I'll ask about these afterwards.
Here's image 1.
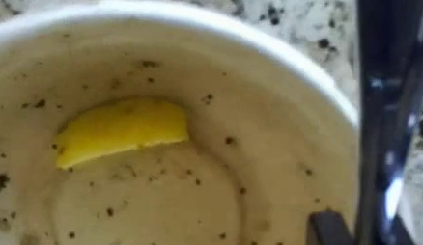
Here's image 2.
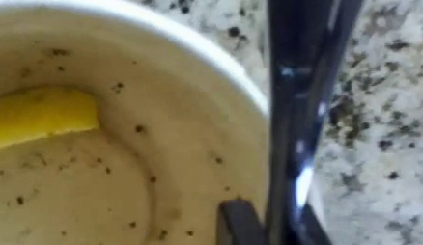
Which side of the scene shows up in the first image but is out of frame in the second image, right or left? left
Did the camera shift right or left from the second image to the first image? left
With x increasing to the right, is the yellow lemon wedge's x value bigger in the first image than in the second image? yes
